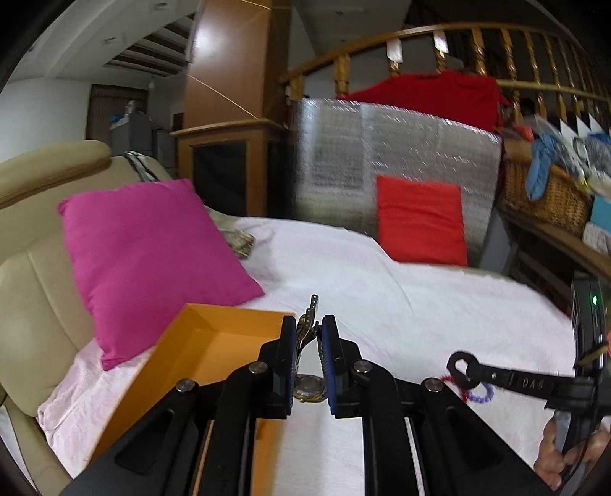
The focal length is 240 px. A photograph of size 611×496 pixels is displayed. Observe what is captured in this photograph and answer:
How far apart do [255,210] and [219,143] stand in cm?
32.3

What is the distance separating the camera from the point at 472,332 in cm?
39.2

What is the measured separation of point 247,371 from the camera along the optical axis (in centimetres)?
7.7

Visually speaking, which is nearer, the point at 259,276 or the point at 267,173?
the point at 259,276

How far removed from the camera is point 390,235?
2.781 feet

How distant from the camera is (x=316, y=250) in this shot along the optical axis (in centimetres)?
64.8

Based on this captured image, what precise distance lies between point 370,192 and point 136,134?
3993 mm

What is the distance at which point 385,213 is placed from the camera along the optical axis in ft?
2.948

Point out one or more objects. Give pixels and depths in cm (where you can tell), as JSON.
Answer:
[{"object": "beige sofa", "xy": [34, 267]}, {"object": "magenta pillow", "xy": [149, 260], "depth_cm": 35.1}, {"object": "silver foil panel", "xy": [363, 153], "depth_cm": 92.8}, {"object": "open orange box", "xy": [214, 343], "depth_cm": 36.9}, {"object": "wicker basket", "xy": [549, 192]}, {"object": "red cushion", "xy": [420, 221], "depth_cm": 84.1}]

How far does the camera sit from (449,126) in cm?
77.3

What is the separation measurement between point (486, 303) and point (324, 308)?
45.2 centimetres

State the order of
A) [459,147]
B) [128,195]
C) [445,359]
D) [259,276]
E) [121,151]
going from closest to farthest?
1. [445,359]
2. [128,195]
3. [259,276]
4. [459,147]
5. [121,151]

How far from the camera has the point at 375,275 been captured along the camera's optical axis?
59.0cm

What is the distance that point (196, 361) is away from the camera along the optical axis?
0.329m

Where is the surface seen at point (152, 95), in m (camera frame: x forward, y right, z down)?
(3.133, -3.183, -3.476)

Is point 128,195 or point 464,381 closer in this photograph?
point 464,381

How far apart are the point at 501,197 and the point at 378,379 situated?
121.3cm

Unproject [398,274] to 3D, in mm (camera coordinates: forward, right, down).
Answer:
(632, 267, 36)
